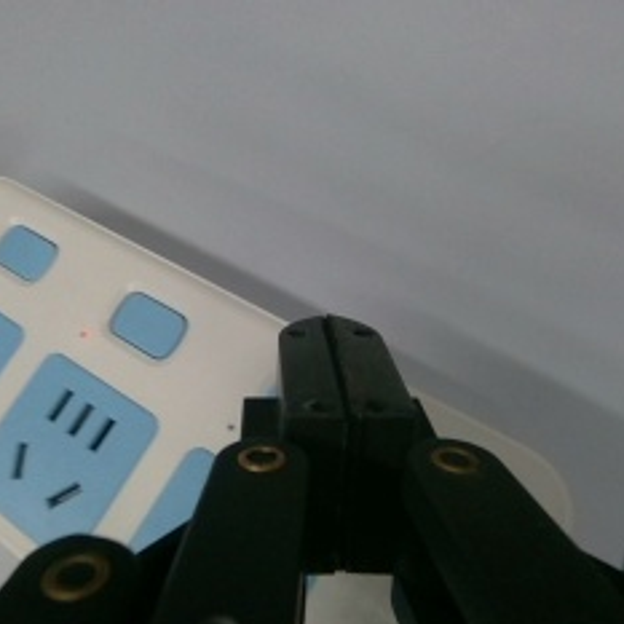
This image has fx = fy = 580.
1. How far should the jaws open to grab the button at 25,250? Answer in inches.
0.4 inches
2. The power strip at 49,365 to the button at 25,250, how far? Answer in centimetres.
3.3 centimetres
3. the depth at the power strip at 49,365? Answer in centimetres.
13.2 centimetres
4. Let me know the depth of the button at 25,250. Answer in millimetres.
145 millimetres
